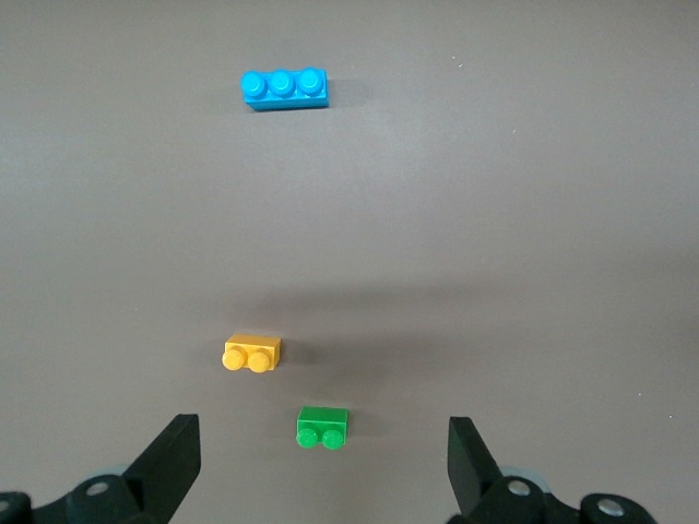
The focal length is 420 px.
<question>Coming at the blue three-stud brick at 280,90 from the side nearest the gripper: is that from the right or left in the image?</question>
<answer>right</answer>
<question>Sorting the small green brick at 319,425 and the blue three-stud brick at 280,90 by pixel row counted from the top, smallest first, which ends up first in the list: the small green brick at 319,425 or the blue three-stud brick at 280,90?</question>
<answer>the blue three-stud brick</answer>
